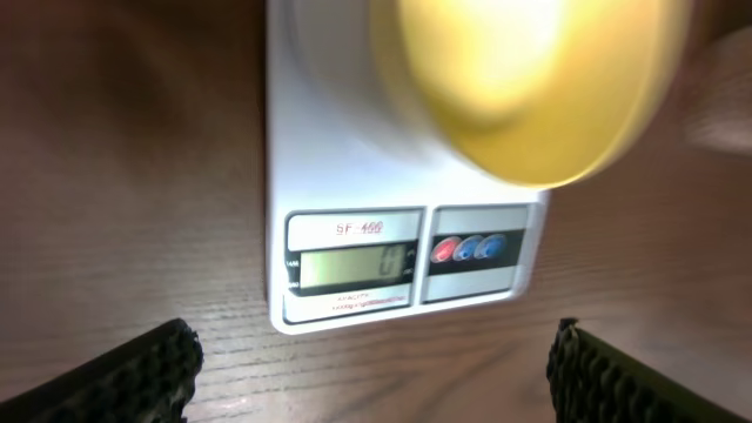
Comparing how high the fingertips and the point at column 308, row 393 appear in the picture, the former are higher.
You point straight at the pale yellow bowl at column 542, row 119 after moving 7.3 cm right and 3.5 cm up.
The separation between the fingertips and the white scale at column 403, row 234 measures 9.5 cm.
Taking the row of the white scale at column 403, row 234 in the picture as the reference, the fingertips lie below it.
